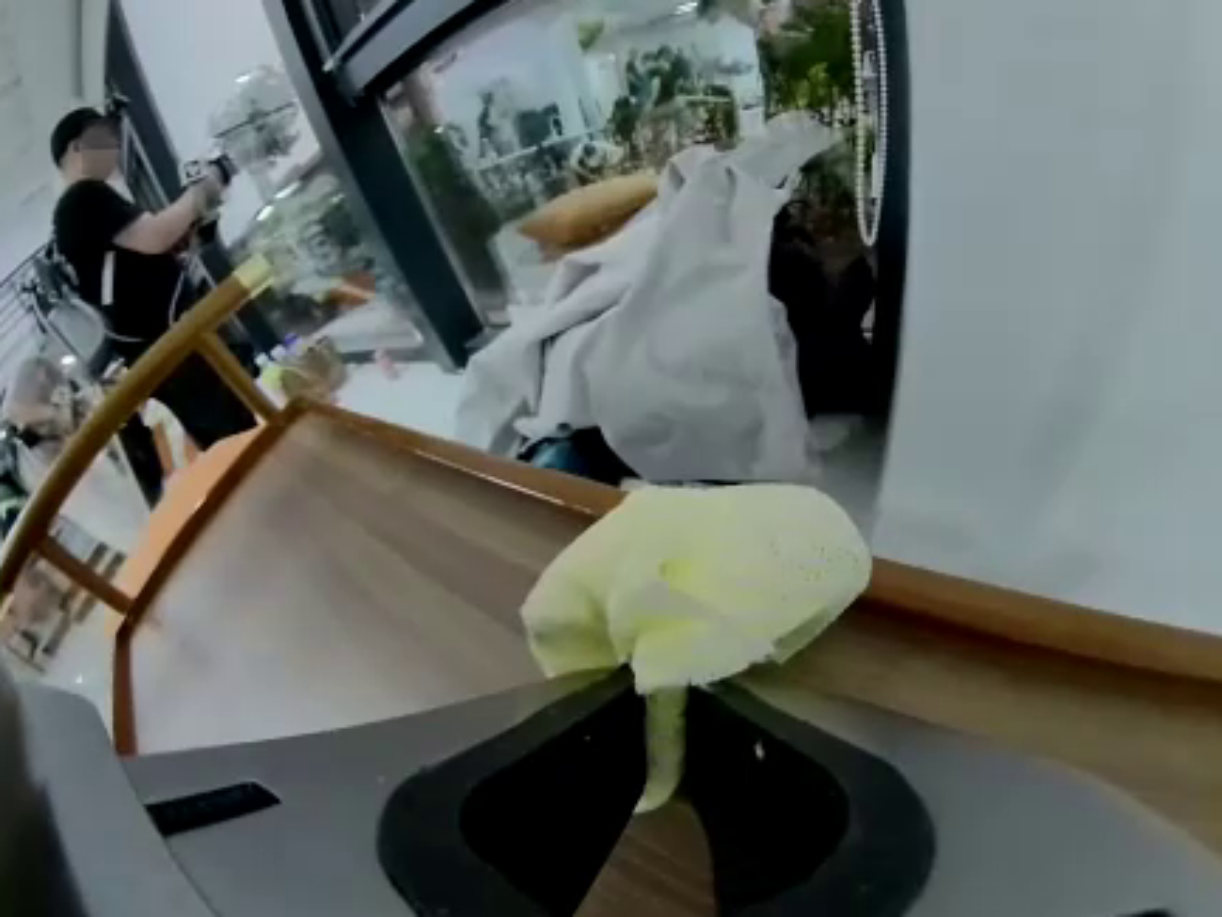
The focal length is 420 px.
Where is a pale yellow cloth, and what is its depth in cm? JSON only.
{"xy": [692, 585], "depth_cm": 10.2}
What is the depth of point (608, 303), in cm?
46.1
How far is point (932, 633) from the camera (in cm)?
9.4
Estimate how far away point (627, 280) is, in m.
0.46
